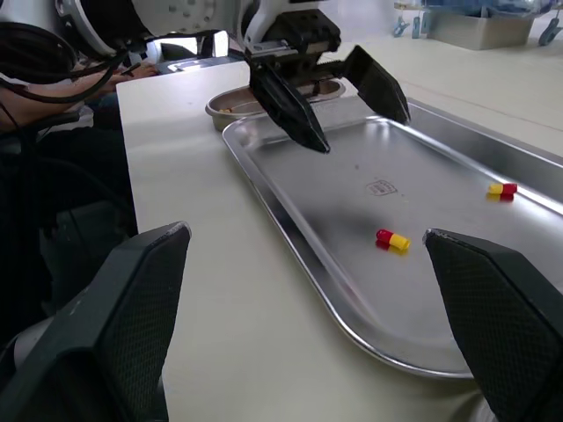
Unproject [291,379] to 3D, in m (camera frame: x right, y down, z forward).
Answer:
(0.006, 0.078, 0.158)

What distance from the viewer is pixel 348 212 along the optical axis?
0.257 metres

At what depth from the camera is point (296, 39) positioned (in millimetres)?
224

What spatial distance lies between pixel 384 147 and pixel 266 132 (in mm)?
128

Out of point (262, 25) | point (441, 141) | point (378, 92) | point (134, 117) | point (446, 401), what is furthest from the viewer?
point (134, 117)

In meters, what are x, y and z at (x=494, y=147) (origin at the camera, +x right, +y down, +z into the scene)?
(0.179, -0.053, 0.281)

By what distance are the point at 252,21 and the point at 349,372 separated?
22.6cm

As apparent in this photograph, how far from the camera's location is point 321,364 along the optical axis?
0.534 ft

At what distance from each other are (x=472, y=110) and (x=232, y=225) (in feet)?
1.060

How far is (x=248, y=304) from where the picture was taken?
19.6cm

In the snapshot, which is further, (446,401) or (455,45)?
(455,45)

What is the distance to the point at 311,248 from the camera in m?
0.197

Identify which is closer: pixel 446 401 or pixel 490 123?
pixel 446 401

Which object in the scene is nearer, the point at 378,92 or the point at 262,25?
the point at 262,25

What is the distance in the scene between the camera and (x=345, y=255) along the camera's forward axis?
0.220 m

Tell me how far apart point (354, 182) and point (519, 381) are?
0.234m

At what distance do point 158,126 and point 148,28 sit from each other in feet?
0.586

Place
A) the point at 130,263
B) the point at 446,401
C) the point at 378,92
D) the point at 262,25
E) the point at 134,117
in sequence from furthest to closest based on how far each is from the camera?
the point at 134,117
the point at 378,92
the point at 262,25
the point at 446,401
the point at 130,263

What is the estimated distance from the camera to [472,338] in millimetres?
80

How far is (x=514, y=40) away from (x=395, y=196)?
0.569 m

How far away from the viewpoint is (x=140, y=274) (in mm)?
68

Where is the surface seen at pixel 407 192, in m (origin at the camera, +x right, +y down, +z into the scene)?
(0.102, -0.015, 0.272)

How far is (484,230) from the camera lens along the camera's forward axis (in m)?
0.229
